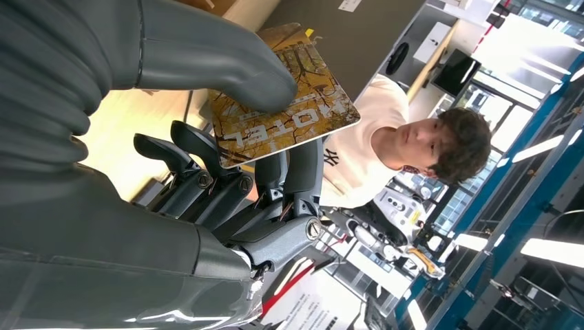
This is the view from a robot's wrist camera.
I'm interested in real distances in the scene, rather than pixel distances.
What is the direct line distance between pixel (x=326, y=289) and pixel (x=446, y=71)?
16.2 ft
Would you say pixel (x=151, y=126) is behind pixel (x=446, y=71), depth-wise, from the camera's view? Answer yes or no.
no
How far is pixel (x=301, y=303) from pixel (x=492, y=244)?
13.3 ft
